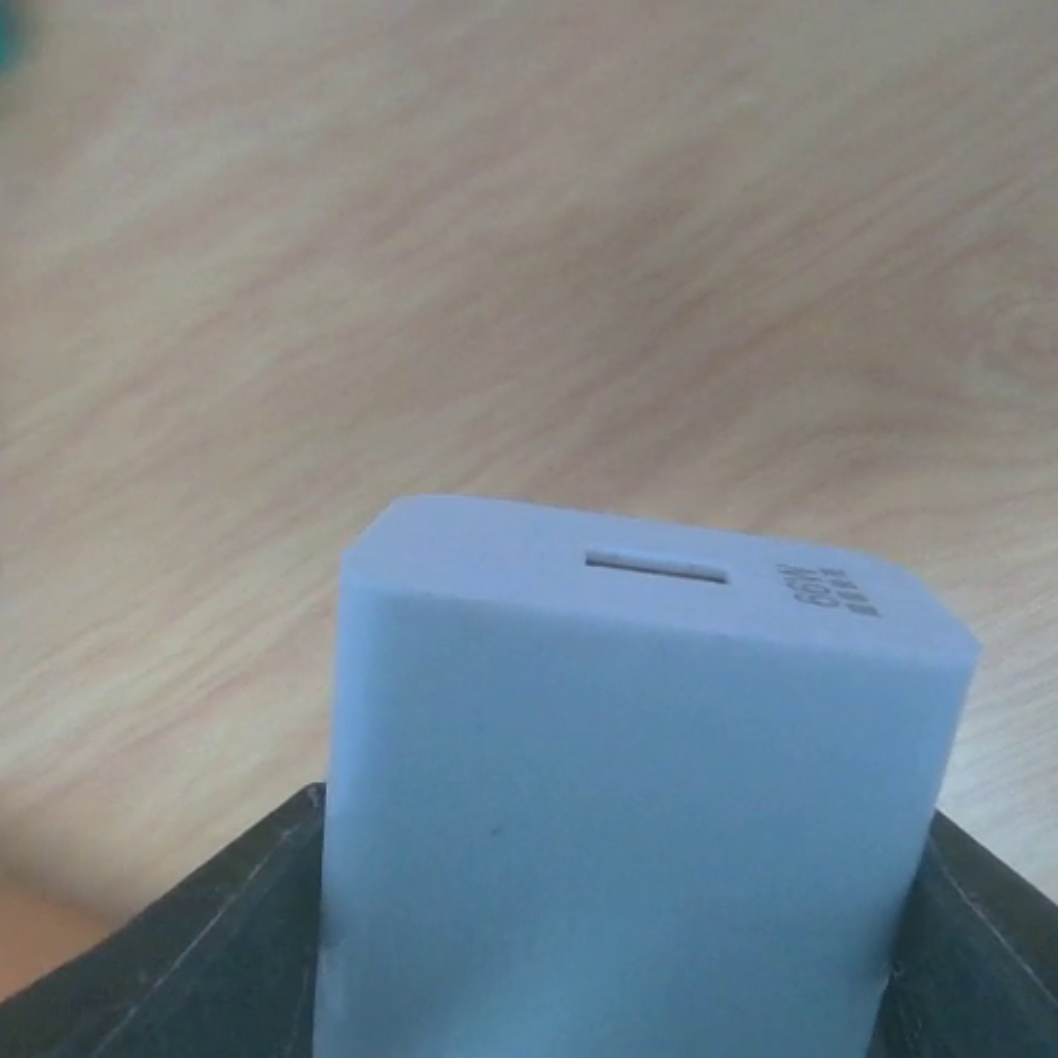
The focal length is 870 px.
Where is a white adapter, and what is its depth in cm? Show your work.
Pixel: (640, 750)
Edges: (328, 773), (933, 812)
Size in pixels = √((933 - 328)² + (812 - 773)²) = 606 px
Real size ≈ 4.9 cm
Distance from the camera = focal length · real size / size in pixels = 870 · 4.9 / 606 = 7.0 cm
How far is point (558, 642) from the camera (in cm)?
6.6
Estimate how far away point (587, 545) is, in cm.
7.7
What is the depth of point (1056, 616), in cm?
14.1
